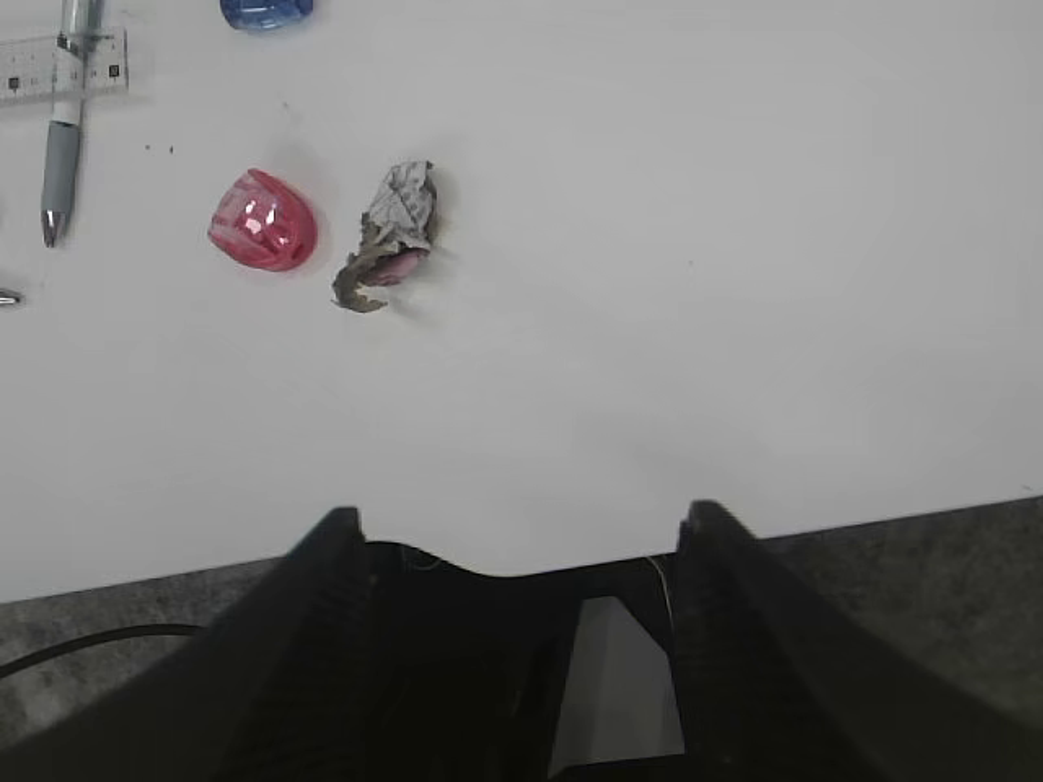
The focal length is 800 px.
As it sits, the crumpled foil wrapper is 3.4 centimetres tall.
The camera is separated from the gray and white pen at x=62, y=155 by 36.0 centimetres.
